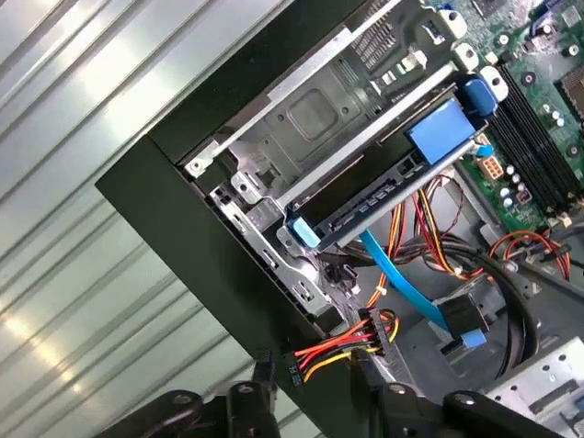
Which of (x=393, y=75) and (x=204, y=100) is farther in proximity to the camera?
(x=393, y=75)

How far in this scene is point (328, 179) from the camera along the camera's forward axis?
18.7 centimetres

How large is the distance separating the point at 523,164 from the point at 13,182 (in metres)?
0.470

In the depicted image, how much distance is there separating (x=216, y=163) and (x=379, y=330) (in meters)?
0.114

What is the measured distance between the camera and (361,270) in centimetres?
35.3

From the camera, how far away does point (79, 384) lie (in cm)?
38.9

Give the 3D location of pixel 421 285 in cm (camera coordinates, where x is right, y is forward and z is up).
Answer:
(12.7, 35.4, -6.5)

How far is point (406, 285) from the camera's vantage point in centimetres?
22.5

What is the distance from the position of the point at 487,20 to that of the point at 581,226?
7.67 inches

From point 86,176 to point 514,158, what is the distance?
1.272 feet

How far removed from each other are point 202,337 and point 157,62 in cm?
26.9

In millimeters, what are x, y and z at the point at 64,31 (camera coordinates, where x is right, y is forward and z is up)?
(-200, 318, 165)

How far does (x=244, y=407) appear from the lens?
9.8 centimetres

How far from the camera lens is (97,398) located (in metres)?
0.391

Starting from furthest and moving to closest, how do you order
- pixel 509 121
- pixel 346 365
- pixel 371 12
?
pixel 509 121, pixel 346 365, pixel 371 12

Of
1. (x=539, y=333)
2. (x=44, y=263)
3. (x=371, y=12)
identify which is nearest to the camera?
(x=371, y=12)

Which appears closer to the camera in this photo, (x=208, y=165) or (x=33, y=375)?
(x=208, y=165)

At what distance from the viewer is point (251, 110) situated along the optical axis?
163 millimetres

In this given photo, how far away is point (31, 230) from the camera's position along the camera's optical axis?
357 mm

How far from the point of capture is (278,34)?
5.97 inches

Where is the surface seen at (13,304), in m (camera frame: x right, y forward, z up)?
(-0.289, 0.372, -0.089)

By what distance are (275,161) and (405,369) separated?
200 mm

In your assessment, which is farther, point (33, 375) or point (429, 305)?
point (33, 375)
